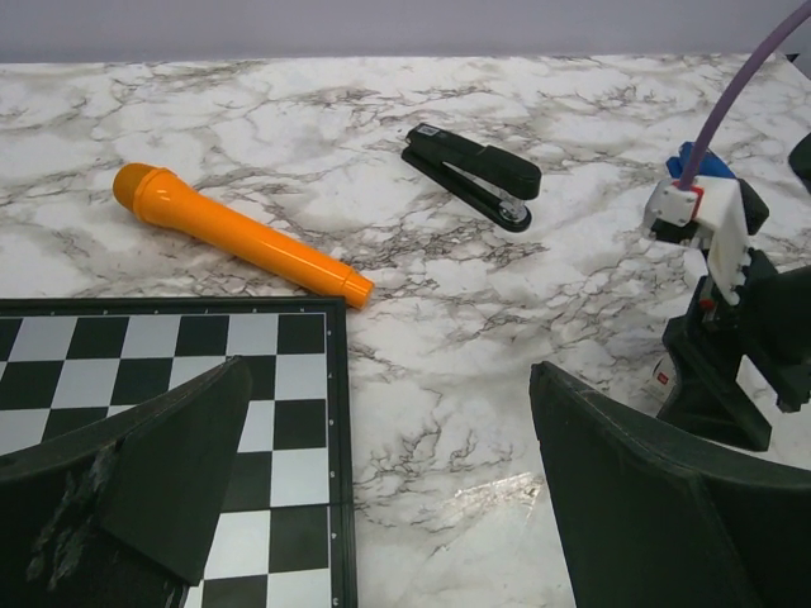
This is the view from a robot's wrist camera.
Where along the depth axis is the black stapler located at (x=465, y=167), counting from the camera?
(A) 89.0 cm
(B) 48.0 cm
(B) 48.0 cm
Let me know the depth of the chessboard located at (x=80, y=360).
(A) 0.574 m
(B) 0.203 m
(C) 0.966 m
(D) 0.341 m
(D) 0.341 m
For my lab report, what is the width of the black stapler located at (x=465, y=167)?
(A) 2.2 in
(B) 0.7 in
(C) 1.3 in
(A) 2.2 in
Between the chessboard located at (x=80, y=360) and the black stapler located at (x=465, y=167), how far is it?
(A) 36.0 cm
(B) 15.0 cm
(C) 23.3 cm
(A) 36.0 cm
